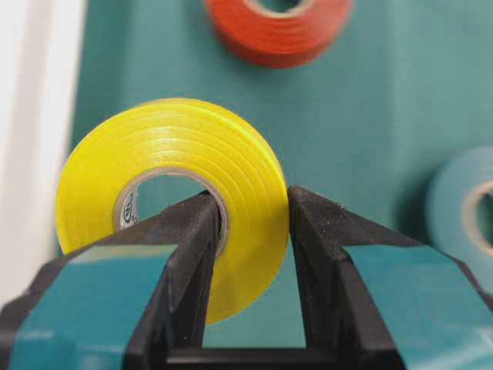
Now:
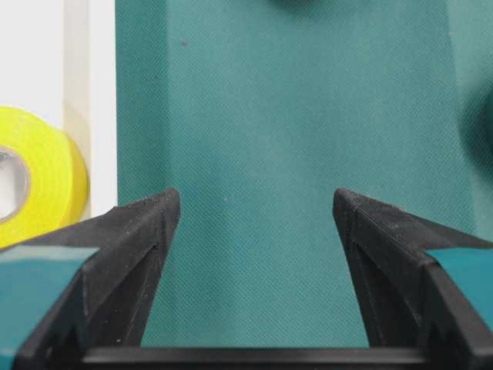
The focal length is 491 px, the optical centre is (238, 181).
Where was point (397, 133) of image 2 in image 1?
hidden
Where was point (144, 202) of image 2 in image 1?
on the gripper
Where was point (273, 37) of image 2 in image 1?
[231, 99]
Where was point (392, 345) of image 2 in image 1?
on the gripper
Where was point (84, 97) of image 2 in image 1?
[33, 125]
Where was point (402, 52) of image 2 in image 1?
[348, 133]
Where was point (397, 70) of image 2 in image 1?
[341, 150]
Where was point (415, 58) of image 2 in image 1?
[359, 142]
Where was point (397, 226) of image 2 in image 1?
on the gripper
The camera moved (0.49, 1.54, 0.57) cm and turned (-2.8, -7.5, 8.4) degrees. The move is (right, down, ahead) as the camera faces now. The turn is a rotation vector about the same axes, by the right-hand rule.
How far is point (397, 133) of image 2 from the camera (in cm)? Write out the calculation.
Same point in image 1: hidden, so can't triangulate
Estimated depth ≈ 22.9 cm
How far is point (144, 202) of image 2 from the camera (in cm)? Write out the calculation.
Same point in image 1: it moves with the camera, so can't triangulate
Estimated depth ≈ 14.7 cm
